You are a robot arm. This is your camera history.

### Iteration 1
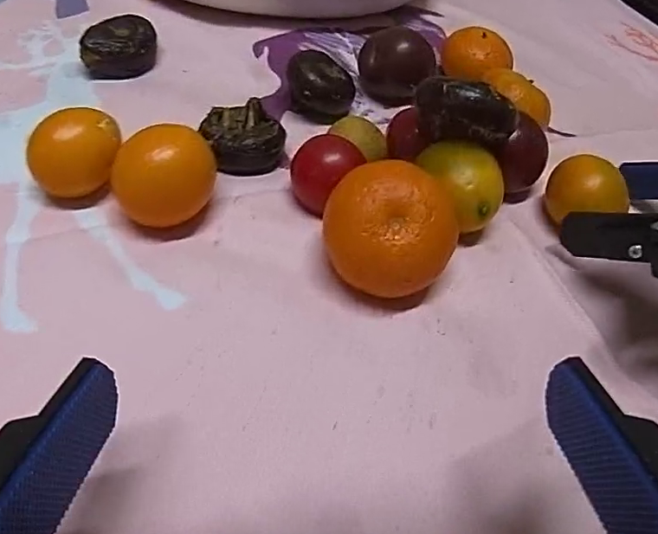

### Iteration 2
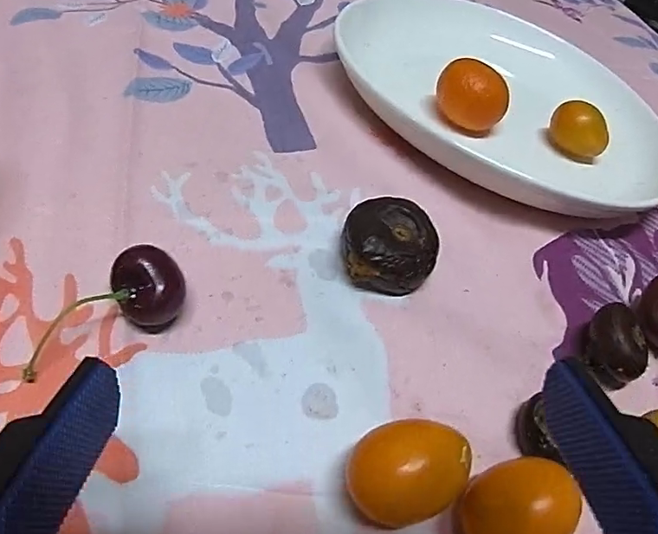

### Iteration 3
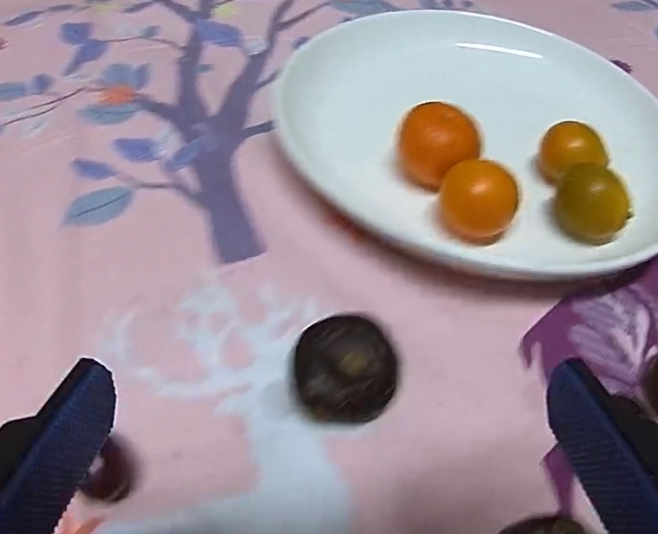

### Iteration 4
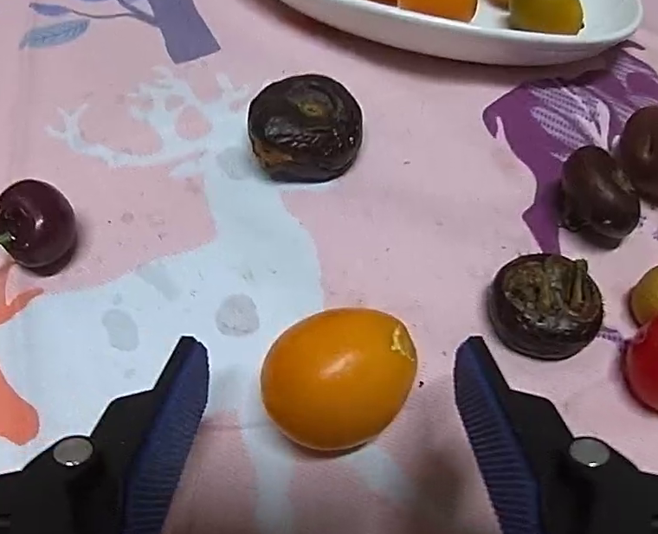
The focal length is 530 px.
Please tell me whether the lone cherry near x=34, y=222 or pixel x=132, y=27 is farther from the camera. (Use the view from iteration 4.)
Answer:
pixel x=132, y=27
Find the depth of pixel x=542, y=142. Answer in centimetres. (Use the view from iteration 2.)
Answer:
32.8
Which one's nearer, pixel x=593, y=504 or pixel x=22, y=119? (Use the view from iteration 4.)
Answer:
pixel x=593, y=504
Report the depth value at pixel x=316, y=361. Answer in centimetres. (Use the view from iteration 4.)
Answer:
12.0
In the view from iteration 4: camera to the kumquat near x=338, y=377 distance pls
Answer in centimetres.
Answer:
11.9
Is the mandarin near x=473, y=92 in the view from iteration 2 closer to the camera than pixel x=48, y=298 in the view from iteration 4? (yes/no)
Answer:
no
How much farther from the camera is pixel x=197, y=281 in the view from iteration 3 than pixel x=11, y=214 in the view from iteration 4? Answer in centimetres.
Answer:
9.7
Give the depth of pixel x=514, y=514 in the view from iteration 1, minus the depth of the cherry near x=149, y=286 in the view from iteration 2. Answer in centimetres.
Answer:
-4.6
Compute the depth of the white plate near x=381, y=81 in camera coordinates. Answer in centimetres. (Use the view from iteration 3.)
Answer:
34.2
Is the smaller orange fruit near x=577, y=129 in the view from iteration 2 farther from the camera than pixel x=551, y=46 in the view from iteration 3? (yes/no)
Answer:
no
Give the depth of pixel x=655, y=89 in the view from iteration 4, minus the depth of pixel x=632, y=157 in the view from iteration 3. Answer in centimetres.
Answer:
-5.1
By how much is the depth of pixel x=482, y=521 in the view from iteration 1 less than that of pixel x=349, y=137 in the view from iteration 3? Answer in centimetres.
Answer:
17.2
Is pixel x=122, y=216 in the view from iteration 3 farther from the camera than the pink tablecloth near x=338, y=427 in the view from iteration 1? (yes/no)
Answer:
yes
